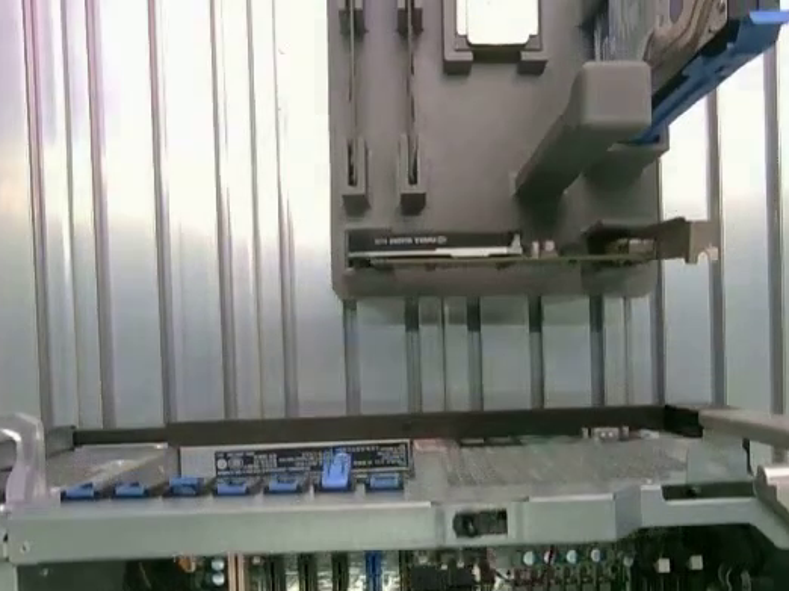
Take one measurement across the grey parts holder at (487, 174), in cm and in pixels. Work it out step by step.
Actual span ≈ 19.8 cm
Edge pixels: (331, 146), (665, 142)
Apparent span = √((665 − 331)² + (146 − 142)²) = 334 px
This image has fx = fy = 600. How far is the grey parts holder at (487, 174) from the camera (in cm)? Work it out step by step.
Depth = focal length × actual span ÷ apparent span = 600 × 19.8 ÷ 334 = 35.6 cm
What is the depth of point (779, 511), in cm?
23.1
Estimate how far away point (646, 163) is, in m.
0.364
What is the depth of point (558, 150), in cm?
29.1
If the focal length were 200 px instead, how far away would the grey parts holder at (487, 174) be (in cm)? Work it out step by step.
Depth = focal length × actual span ÷ apparent span = 200 × 19.8 ÷ 334 = 11.9 cm
